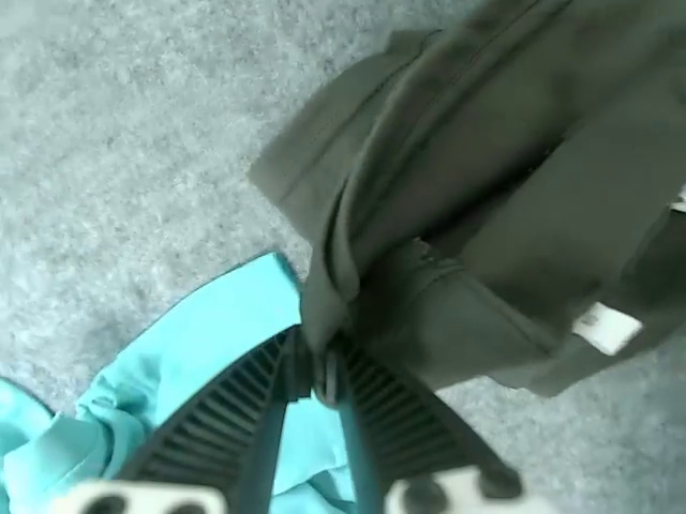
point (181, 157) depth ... 22 centimetres.
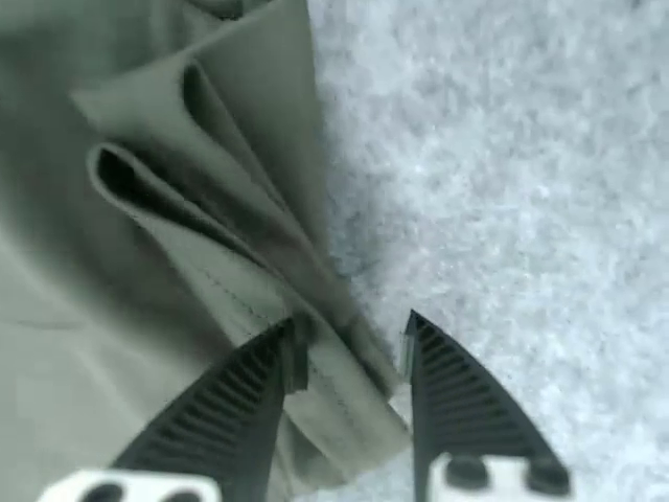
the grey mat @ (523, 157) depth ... 13 centimetres.
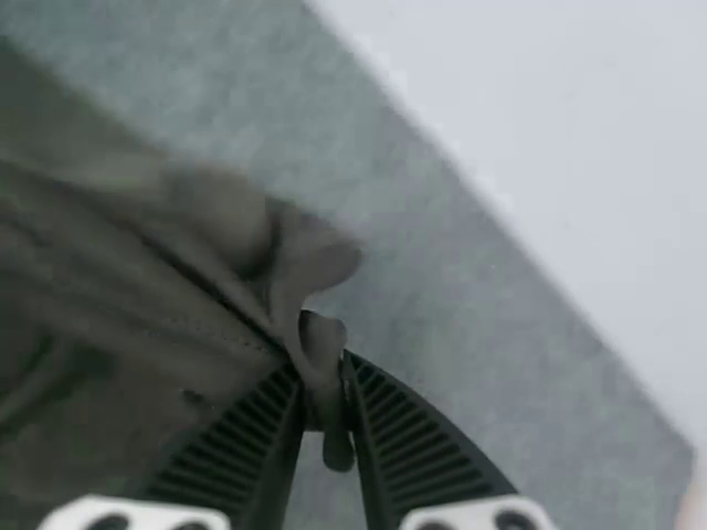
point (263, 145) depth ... 28 centimetres.
